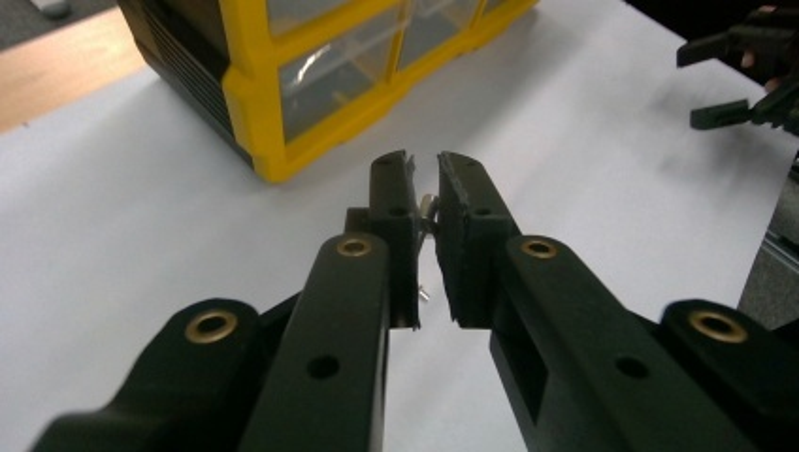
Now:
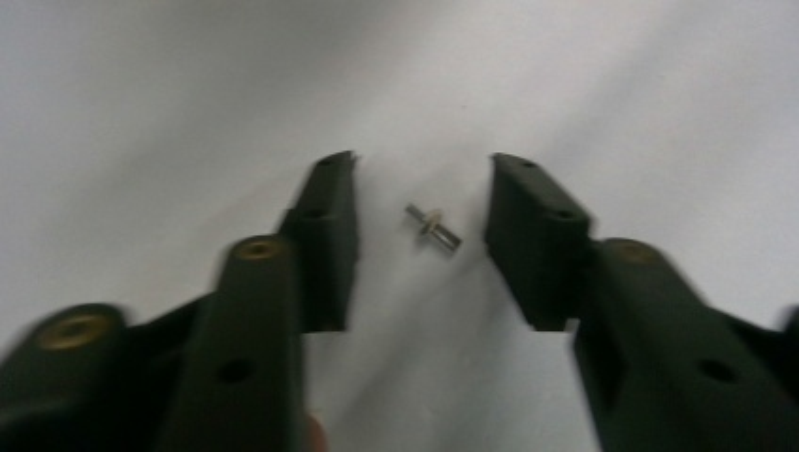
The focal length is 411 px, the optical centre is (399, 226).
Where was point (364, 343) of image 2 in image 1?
[396, 337]
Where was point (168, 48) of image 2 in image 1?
[316, 228]
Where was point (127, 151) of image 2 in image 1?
[302, 266]
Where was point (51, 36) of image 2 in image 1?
[272, 224]
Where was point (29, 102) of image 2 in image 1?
[264, 248]
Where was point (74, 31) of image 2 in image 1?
[281, 222]
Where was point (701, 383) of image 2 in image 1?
on the gripper
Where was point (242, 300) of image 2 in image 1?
on the gripper
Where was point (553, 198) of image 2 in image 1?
on the gripper
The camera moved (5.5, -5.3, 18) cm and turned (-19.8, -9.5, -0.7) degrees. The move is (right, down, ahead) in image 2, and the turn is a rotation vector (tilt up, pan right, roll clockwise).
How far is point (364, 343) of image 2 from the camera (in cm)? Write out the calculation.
In image 1: (396, 337)
Lens distortion: small
With the camera's turn undone = (396, 337) rotated by (19.8, 9.5, 0.7) degrees = (464, 193)
Parallax in y = 193 - 343 = -150 px
Pixels from centre = 193 - 226 = -33 px
Depth = (focal length * move down - pixels from centre * move ahead) / parallax = (411 * (-5.3) - (-33) * 18) / (-150) = (-2178.3 - (-594)) / (-150) = -1584.3 / (-150) = 10.6 cm
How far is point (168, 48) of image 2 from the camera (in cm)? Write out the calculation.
In image 1: (316, 228)
Lens distortion: small
With the camera's turn undone = (316, 228) rotated by (19.8, 9.5, 0.7) degrees = (384, 81)
Parallax in x = 384 - 168 = 216 px
Pixels from centre = 384 - 399 = -15 px
Depth = (focal length * move right - pixels from centre * move ahead) / parallax = (411 * 5.5 - (-15) * 18) / 216 = (2260.5 - (-270)) / 216 = 2530.5 / 216 = 11.7 cm
